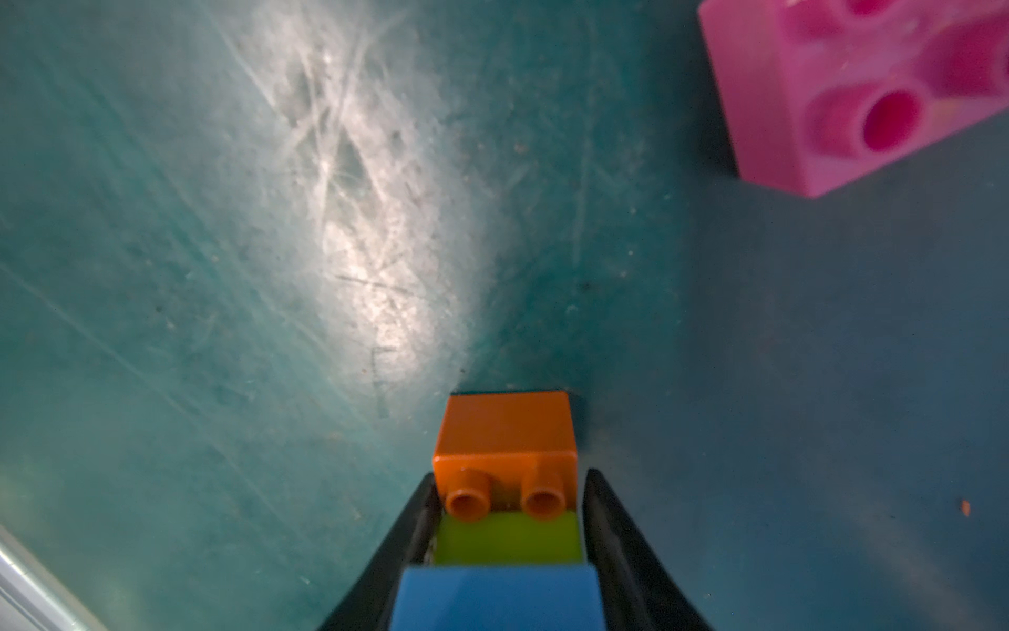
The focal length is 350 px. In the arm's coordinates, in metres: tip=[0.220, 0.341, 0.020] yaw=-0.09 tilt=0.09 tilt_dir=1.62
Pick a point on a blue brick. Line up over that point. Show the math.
Blue brick: pixel (497, 598)
Spot straight below the gripper: (519, 477)
Gap right in the image ~ -0.005 m
Gap up in the image ~ 0.020 m (as if seen from straight overhead; perspective puts the point's pixel below the landing spot)
Image right, in the arm's axes = (cos(yaw), sin(yaw)) = (cos(-0.09), sin(-0.09)) = (0.996, -0.090)
Image up, in the arm's axes = (-sin(yaw), cos(yaw)) = (0.090, 0.996)
Move = gap right * image right + gap up * image up = -0.005 * (0.996, -0.090) + 0.020 * (0.090, 0.996) = (-0.003, 0.020) m
New position = tip + move = (0.220, 0.341) + (-0.003, 0.020) = (0.217, 0.361) m
Distance to move = sqrt((-0.003)**2 + 0.020**2) = 0.02022 m
Already lined up (within 0.02 m)? 0.02022 >= 0.02, so no
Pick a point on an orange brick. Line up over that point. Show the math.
Orange brick: pixel (505, 432)
Spot straight below the gripper: (519, 477)
Gap right in the image ~ -0.004 m
Gap up in the image ~ 0.028 m
Image right, in the arm's axes = (cos(yaw), sin(yaw)) = (cos(-0.09), sin(-0.09)) = (0.996, -0.090)
Image up, in the arm's axes = (-sin(yaw), cos(yaw)) = (0.090, 0.996)
Move = gap right * image right + gap up * image up = -0.004 * (0.996, -0.090) + 0.028 * (0.090, 0.996) = (-0.001, 0.028) m
New position = tip + move = (0.220, 0.341) + (-0.001, 0.028) = (0.219, 0.369) m
Distance to move = sqrt((-0.001)**2 + 0.028**2) = 0.028 m
Already lined up (within 0.02 m)? 0.028 >= 0.02, so no
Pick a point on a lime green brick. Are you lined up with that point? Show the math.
Lime green brick: pixel (508, 542)
Spot straight below the gripper: (519, 477)
Gap right in the image ~ -0.003 m
Gap up in the image ~ 0.011 m (as if seen from straight overhead; perspective puts the point's pixel below the landing spot)
Image right, in the arm's axes = (cos(yaw), sin(yaw)) = (cos(-0.09), sin(-0.09)) = (0.996, -0.090)
Image up, in the arm's axes = (-sin(yaw), cos(yaw)) = (0.090, 0.996)
Move = gap right * image right + gap up * image up = -0.003 * (0.996, -0.090) + 0.011 * (0.090, 0.996) = (-0.002, 0.011) m
New position = tip + move = (0.220, 0.341) + (-0.002, 0.011) = (0.218, 0.352) m
Distance to move = sqrt((-0.002)**2 + 0.011**2) = 0.011 m
Lined up (within 0.02 m)? 0.011 < 0.02, so yes
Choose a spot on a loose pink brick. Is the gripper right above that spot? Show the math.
Loose pink brick: pixel (852, 98)
Spot straight below the gripper: (519, 477)
Gap right in the image ~ 0.044 m
Gap up in the image ~ 0.089 m
Image right, in the arm's axes = (cos(yaw), sin(yaw)) = (cos(-0.09), sin(-0.09)) = (0.996, -0.090)
Image up, in the arm's axes = (-sin(yaw), cos(yaw)) = (0.090, 0.996)
Move = gap right * image right + gap up * image up = 0.044 * (0.996, -0.090) + 0.089 * (0.090, 0.996) = (0.052, 0.085) m
New position = tip + move = (0.220, 0.341) + (0.052, 0.085) = (0.272, 0.426) m
Distance to move = sqrt(0.052**2 + 0.085**2) = 0.100 m
Lined up (within 0.02 m)? 0.100 >= 0.02, so no
